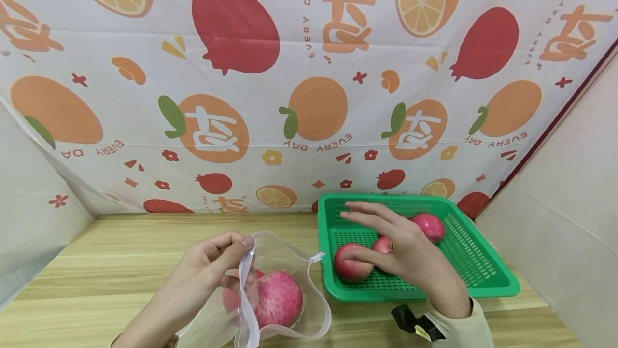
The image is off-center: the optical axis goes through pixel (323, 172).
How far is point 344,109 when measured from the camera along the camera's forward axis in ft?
1.38

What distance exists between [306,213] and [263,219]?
0.372 ft

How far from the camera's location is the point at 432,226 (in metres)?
0.55

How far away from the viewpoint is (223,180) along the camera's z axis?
510 millimetres

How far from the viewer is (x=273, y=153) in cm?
46.8

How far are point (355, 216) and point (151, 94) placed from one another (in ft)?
1.25

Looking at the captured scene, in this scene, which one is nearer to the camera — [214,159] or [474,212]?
[214,159]

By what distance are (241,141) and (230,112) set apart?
66 mm

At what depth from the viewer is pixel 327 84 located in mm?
385

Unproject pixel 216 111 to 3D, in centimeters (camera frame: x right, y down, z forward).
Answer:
(-18.8, -11.9, 40.0)

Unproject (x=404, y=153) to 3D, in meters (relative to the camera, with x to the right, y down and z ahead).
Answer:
(0.187, -0.050, 0.527)

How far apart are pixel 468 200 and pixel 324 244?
19.50 inches

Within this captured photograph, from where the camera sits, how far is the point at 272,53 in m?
0.34

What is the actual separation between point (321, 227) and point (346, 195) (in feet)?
0.51

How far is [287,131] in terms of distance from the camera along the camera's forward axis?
435mm

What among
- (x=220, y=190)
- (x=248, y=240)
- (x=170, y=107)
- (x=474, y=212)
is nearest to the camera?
(x=248, y=240)

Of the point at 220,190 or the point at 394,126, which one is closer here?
the point at 394,126

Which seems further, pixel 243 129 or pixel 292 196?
pixel 292 196

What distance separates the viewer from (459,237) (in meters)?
0.53

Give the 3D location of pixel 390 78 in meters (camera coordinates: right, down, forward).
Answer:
(0.116, -0.183, 0.396)

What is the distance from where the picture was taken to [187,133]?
16.41 inches

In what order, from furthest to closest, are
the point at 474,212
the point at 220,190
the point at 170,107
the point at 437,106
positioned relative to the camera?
the point at 474,212, the point at 220,190, the point at 437,106, the point at 170,107

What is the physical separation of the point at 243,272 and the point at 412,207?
47.7cm
